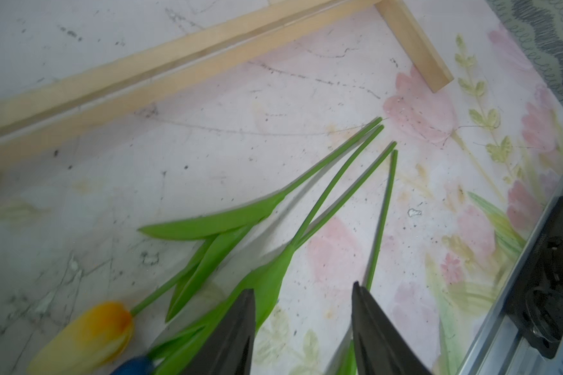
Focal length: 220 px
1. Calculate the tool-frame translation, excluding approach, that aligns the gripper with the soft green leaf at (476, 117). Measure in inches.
Move the gripper 9.4 in right and 0.9 in up.
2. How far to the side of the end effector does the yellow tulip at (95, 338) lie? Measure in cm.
For the yellow tulip at (95, 338): 12.1 cm left.
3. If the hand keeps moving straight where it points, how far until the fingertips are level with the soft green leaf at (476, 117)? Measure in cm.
About 23.9 cm.
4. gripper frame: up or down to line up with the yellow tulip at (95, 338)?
To aim directly at the yellow tulip at (95, 338), the end effector must shift, in its own frame, down.
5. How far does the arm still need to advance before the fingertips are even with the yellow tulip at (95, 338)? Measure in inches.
0.4 in ahead.
